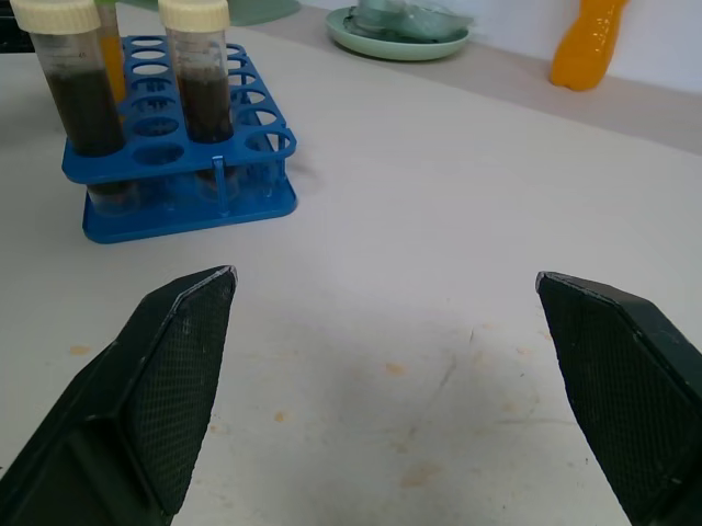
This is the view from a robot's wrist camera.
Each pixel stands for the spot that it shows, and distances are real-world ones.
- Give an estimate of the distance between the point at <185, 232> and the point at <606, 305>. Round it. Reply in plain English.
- Around 24 cm, point to point.
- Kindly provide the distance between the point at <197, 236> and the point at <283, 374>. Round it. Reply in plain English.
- The distance is about 12 cm.
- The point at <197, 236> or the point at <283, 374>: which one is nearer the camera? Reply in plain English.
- The point at <283, 374>, by the look of it.
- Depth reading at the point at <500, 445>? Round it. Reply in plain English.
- The point at <500, 445> sits about 18 cm away.
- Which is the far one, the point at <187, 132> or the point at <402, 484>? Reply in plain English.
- It's the point at <187, 132>.
